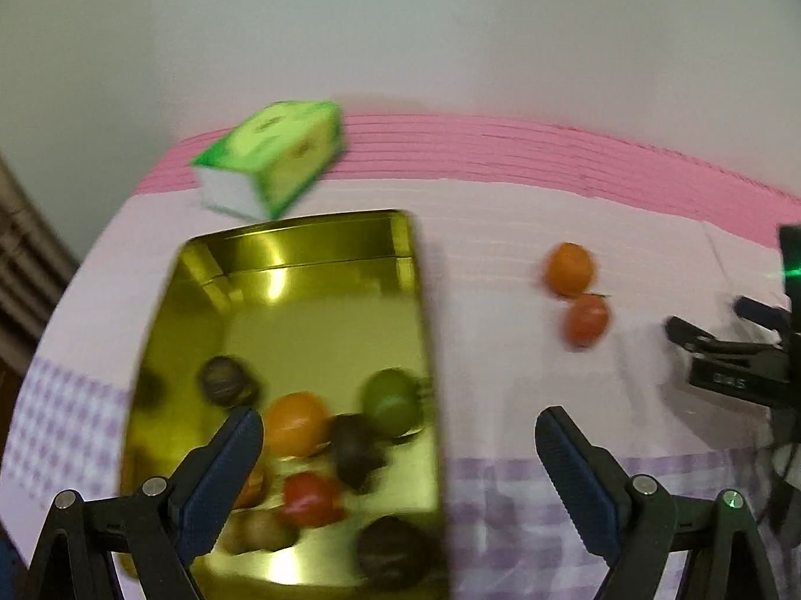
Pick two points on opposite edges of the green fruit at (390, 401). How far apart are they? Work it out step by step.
Real span ~ 3.7 cm
Edges: (385, 369), (396, 437)
Span in pixels = sqrt((396 - 385)**2 + (437 - 369)**2) = 69 px
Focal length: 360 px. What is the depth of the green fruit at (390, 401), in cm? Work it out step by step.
Depth = focal length * real span / span in pixels = 360 * 3.7 / 69 = 19.3 cm
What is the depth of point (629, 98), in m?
0.328
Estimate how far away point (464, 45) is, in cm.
32.8
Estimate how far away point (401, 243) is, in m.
0.254
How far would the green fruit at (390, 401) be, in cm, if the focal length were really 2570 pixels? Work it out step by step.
Depth = focal length * real span / span in pixels = 2570 * 3.7 / 69 = 137.8 cm
